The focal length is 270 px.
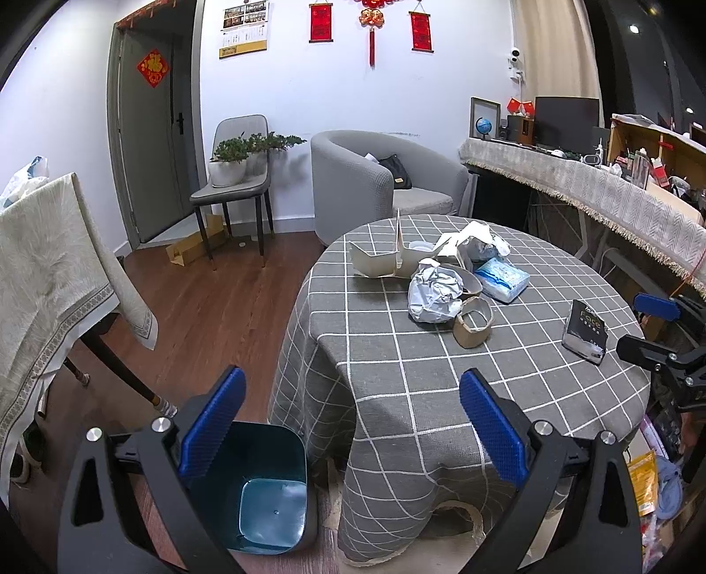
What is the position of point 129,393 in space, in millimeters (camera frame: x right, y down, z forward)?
(-796, 362, 678)

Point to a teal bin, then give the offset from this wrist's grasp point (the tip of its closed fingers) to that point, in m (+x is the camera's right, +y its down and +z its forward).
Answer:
(269, 499), offset (-0.191, 0.455, 0.352)

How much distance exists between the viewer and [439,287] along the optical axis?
223 millimetres

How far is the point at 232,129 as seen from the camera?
1.315 metres

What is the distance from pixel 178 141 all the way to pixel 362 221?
7.403ft

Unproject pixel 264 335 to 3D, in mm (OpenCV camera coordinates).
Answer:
(-325, 161, 975)

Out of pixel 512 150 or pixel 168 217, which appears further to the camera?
pixel 168 217

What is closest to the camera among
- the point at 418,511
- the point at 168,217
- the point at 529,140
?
the point at 418,511

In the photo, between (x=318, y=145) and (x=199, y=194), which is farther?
(x=199, y=194)

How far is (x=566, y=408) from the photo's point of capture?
0.496 feet

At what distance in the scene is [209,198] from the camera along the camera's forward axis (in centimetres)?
117.0

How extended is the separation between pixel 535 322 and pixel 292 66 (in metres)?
1.770

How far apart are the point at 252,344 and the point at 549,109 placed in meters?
2.095

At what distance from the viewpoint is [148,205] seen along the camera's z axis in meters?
1.809

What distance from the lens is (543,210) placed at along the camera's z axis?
1.393 m

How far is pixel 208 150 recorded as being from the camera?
1424 mm

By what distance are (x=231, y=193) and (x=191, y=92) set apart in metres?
0.935

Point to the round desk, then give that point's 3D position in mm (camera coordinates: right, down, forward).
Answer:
(441, 389), at (67, 71, 183)

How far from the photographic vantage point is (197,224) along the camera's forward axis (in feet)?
6.777
